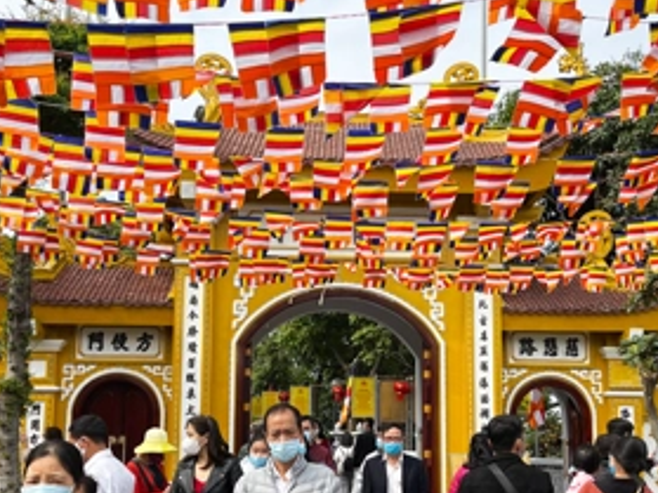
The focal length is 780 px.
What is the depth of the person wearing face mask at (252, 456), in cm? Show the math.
Edges: (261, 433), (243, 475)
True span ≈ 29.8 cm
Span in pixels = √((261 - 243)² + (475 - 433)²) = 46 px
Depth = focal length · true span / span in pixels = 780 · 29.8 / 46 = 505.3 cm
